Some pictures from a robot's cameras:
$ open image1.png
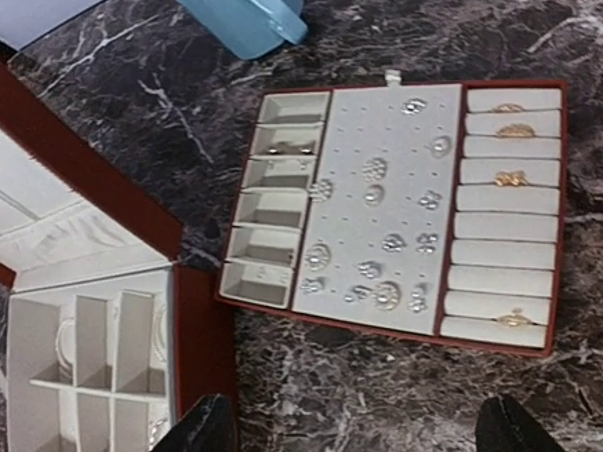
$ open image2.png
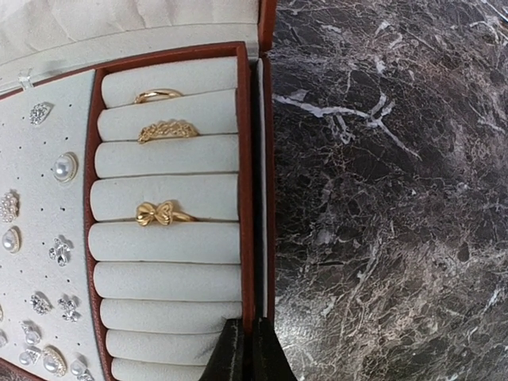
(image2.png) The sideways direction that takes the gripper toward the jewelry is left.
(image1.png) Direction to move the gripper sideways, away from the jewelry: left.
